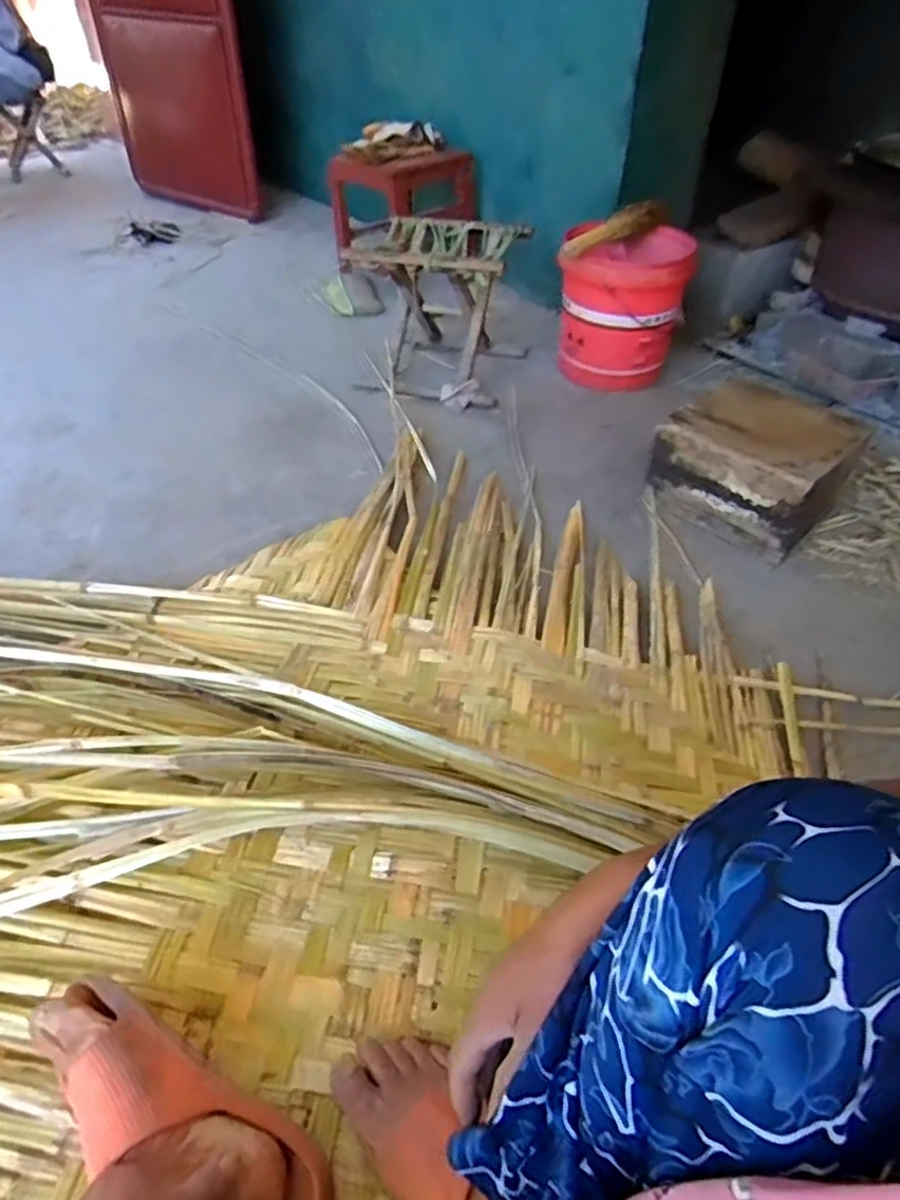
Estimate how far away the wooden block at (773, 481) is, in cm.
115.6
